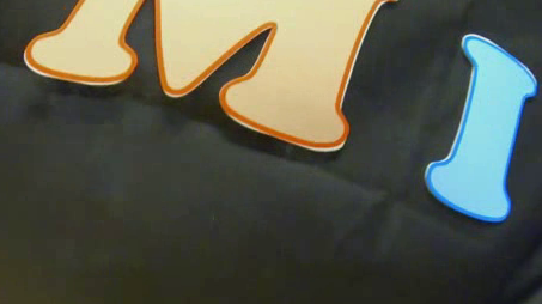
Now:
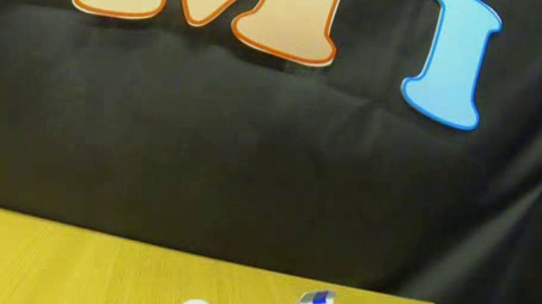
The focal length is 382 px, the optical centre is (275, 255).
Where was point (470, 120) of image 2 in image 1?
[501, 210]
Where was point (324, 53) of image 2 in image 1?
[335, 133]
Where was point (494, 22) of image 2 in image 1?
[530, 84]
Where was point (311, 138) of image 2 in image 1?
[315, 238]
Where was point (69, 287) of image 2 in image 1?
out of view
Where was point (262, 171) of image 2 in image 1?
[255, 277]
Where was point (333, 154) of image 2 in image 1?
[340, 256]
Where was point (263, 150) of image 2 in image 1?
[257, 253]
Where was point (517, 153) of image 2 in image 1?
out of view
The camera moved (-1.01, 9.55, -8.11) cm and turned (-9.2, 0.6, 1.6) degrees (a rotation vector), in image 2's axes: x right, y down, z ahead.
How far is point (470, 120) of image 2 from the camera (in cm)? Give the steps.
Same point in image 1: (501, 210)
Lens distortion: too large to triangulate
Estimated depth ≈ 57.5 cm
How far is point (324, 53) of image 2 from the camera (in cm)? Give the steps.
Same point in image 1: (335, 133)
Lens distortion: too large to triangulate
Estimated depth ≈ 46.1 cm
